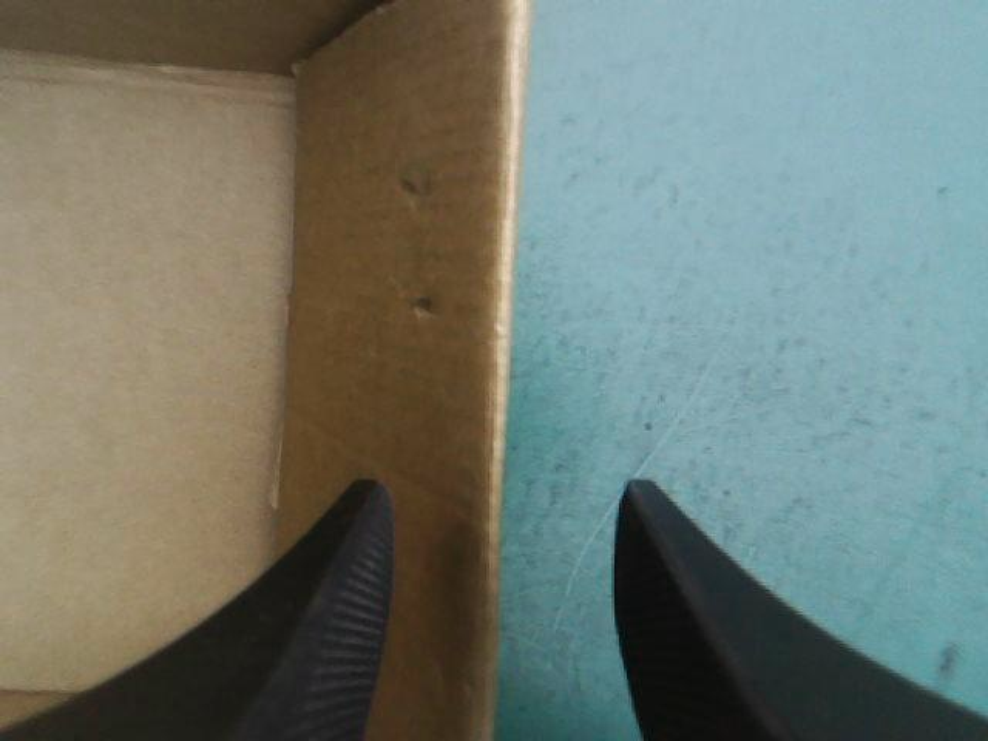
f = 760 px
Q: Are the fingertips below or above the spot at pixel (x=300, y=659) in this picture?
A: above
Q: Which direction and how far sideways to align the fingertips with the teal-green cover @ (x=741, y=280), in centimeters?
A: 7.3 centimeters to the right
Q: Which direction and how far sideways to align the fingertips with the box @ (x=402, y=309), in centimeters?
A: 1.9 centimeters to the left
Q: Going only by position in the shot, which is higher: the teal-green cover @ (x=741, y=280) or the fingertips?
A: the teal-green cover @ (x=741, y=280)
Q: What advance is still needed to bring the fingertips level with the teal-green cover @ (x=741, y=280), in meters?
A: 0.118 meters
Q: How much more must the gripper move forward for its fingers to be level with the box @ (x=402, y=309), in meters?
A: 0.036 meters
